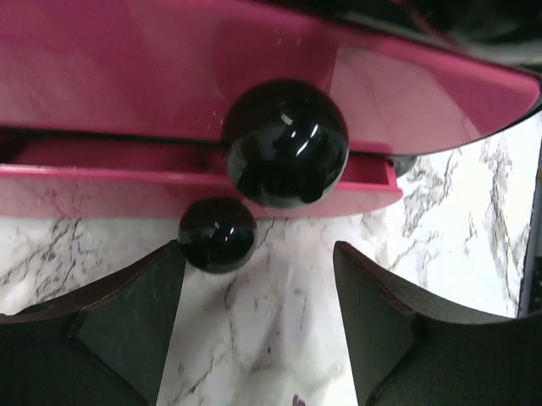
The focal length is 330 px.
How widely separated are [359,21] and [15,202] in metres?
0.121

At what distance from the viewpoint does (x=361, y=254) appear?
125 mm

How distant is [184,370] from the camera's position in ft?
0.469

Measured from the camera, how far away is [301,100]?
0.233ft

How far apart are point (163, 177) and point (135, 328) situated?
4.7 cm

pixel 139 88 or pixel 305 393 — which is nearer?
pixel 139 88

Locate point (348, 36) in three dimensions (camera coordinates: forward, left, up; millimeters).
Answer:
(64, -14, 33)

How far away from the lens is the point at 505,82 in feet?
0.289

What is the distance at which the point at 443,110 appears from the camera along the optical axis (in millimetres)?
98

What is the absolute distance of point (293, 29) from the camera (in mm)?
60

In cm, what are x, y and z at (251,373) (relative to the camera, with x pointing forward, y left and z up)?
(15.4, 1.0, -7.8)

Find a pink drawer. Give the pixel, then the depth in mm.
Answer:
(111,68), 63 mm

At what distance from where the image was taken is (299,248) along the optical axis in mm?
182

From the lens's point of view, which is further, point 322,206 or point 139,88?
point 322,206

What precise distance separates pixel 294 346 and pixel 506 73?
14.2 centimetres

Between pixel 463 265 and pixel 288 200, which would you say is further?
pixel 463 265

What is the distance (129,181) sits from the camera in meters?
0.106

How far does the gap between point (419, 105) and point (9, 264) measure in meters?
0.156
